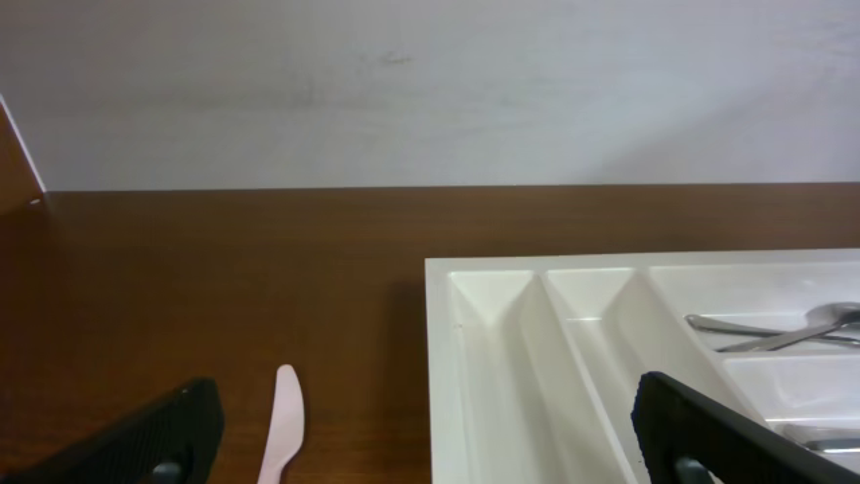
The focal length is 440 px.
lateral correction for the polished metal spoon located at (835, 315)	right
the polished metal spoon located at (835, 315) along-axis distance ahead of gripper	23.8 centimetres
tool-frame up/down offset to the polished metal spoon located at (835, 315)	14.8 centimetres down
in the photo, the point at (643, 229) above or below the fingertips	above
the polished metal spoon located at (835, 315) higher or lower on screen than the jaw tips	higher
